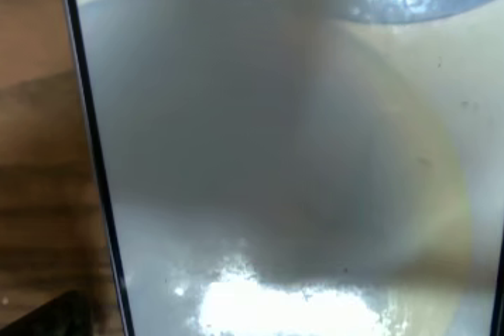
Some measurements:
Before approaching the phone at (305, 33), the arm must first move 5 mm right and 57 mm up.
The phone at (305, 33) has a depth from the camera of 73 mm.
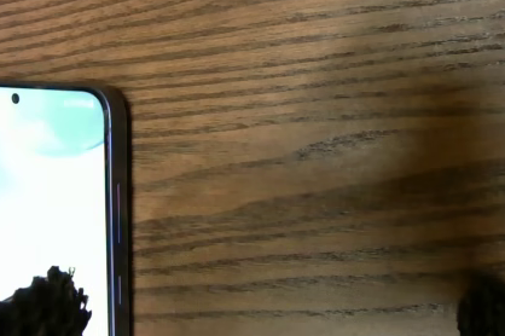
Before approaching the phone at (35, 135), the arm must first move 79 mm left and 24 mm up.
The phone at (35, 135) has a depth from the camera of 124 mm.
